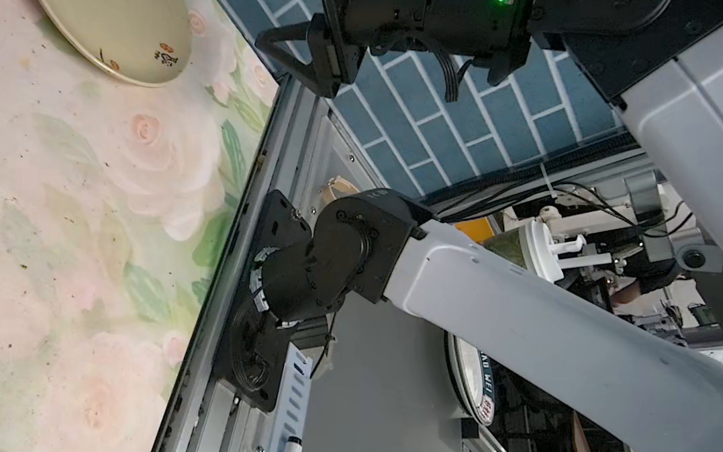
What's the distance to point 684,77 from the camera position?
~24.5 centimetres.
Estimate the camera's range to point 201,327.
~33.8 centimetres.
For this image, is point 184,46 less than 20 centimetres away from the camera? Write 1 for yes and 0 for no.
0
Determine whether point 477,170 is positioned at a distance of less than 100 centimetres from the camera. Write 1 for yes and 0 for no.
1
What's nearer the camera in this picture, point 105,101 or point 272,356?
Point 105,101.
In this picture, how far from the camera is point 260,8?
~55.4 centimetres.
